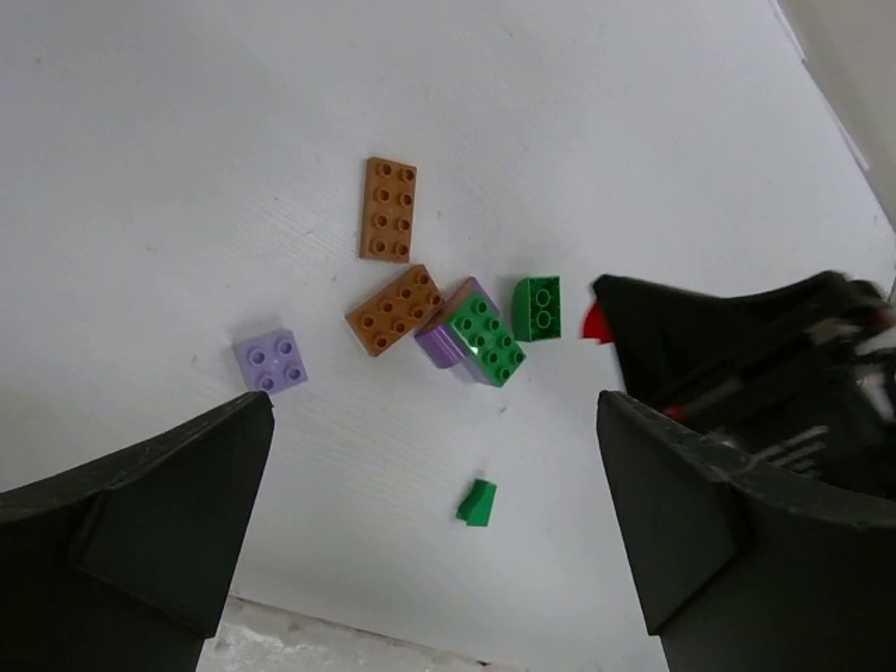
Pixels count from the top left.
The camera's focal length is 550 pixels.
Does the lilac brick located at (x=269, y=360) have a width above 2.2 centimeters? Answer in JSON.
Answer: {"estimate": true}
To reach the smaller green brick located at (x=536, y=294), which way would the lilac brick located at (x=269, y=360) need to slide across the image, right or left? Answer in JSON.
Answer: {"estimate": "right"}
